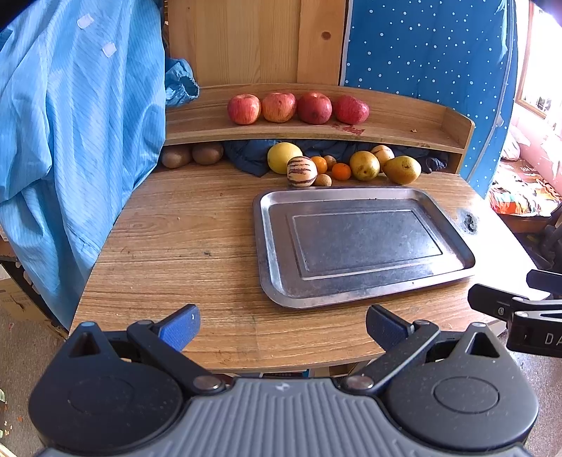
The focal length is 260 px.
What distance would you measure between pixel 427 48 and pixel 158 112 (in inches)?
22.17

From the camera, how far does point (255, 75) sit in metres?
0.450

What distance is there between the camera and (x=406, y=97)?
472 mm

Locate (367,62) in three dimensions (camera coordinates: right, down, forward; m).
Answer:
(0.175, -0.374, 0.420)

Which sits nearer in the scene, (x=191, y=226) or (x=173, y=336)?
(x=173, y=336)

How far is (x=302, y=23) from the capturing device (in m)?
0.367

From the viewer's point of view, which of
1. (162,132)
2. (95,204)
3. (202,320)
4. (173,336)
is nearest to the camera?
(173,336)

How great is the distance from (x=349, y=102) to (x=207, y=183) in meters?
0.304

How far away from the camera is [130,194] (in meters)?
0.380

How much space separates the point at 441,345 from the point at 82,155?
386 millimetres

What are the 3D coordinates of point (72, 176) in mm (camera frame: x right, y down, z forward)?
(-261, -83, 238)

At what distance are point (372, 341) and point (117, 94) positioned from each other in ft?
1.515

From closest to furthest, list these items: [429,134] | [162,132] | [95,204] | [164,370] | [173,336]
[164,370], [173,336], [95,204], [162,132], [429,134]

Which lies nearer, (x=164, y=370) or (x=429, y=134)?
(x=164, y=370)

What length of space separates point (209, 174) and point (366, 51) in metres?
0.405

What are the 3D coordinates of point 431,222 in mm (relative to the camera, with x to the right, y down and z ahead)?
(237, -34, 367)

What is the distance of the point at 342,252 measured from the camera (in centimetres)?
31.6

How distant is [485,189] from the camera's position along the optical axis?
1.889 ft

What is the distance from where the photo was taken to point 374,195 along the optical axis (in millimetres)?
401

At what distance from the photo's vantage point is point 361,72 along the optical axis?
440 millimetres

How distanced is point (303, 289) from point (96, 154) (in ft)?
1.027

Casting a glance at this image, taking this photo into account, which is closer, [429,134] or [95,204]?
[95,204]

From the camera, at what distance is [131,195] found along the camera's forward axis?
0.390 m
